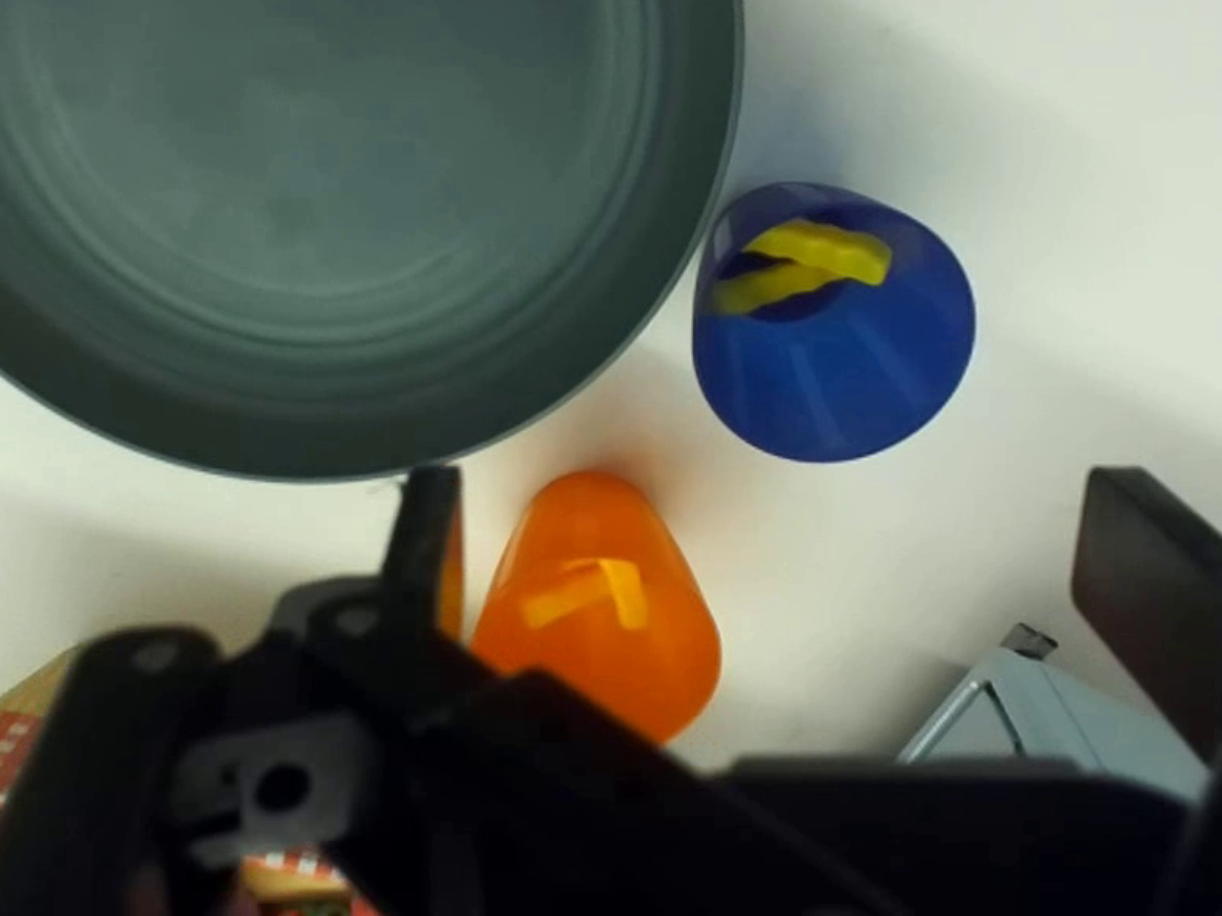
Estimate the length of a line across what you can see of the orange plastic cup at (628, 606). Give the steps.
Actual size ≈ 7.3 cm
Endpoints: (506, 551), (718, 646)
Size in pixels = sqrt((718 - 506)^2 + (646 - 551)^2) = 232 px
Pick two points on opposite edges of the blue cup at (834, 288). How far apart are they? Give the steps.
Actual size ≈ 7.9 cm
Endpoints: (834, 188), (834, 461)
Size in pixels = 461 - 188 = 273 px
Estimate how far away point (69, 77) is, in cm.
34.5
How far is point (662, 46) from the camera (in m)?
0.324
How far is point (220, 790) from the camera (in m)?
0.107
